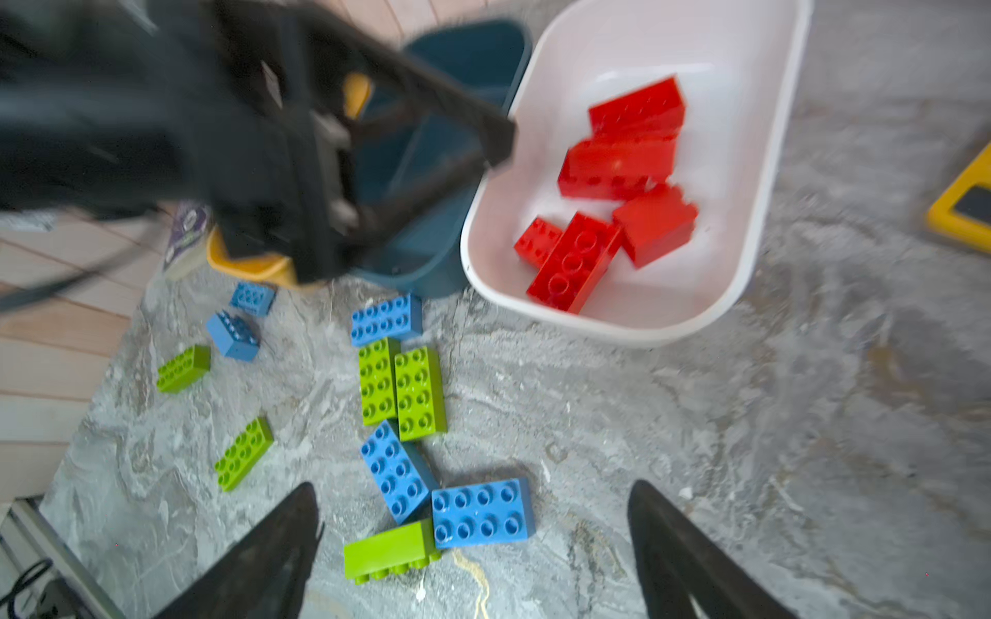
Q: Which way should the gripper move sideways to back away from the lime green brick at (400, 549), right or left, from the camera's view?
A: Right.
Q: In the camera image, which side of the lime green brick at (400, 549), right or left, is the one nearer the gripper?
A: Right.
